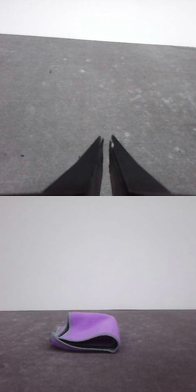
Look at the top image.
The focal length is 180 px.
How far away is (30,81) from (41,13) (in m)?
0.349

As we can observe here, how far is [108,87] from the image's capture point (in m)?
0.420

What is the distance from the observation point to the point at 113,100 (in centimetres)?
37.8

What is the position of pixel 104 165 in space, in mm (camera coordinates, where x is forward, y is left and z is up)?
(243, -8, -88)

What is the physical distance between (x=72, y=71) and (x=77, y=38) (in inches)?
10.94

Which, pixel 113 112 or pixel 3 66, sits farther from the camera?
pixel 3 66

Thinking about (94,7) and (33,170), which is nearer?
(33,170)

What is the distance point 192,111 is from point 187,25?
481 mm

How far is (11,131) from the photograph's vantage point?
282 millimetres

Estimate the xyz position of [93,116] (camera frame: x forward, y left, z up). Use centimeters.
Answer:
(32.9, 0.8, -3.2)

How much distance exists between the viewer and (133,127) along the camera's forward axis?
1.027ft

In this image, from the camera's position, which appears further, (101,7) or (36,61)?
(101,7)

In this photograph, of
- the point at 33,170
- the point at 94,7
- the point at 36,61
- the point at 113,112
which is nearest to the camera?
the point at 33,170

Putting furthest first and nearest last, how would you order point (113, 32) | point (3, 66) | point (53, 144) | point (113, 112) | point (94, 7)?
point (113, 32) > point (94, 7) > point (3, 66) > point (113, 112) > point (53, 144)

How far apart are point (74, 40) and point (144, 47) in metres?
0.266

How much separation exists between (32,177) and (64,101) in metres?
0.162

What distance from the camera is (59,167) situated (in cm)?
23.7

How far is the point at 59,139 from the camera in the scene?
276 mm

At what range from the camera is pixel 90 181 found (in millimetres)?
75

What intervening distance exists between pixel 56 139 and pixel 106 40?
529 millimetres

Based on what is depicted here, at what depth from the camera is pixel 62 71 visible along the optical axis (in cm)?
46.4

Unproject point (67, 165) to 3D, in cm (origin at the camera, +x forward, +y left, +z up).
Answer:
(24.1, 3.8, -8.7)

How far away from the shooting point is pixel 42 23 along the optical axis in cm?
66.3
